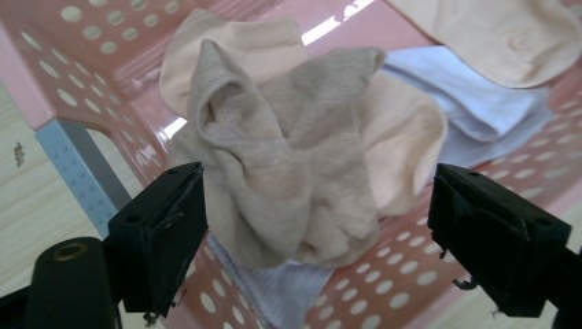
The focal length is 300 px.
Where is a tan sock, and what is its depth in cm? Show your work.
Pixel: (312, 98)
Edges: (314, 263), (324, 56)
Size in the image = √((324 − 314)² + (263 − 56)²) = 207 px
True size ≈ 10.9 cm
Distance from the camera = focal length × true size ÷ size in the image = 300 × 10.9 ÷ 207 = 15.8 cm
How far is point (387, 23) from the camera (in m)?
0.21
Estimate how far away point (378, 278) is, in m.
0.15
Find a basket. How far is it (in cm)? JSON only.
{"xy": [81, 47], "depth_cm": 16.4}
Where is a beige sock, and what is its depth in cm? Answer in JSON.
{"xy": [514, 37], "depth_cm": 20.4}
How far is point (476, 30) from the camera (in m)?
0.20
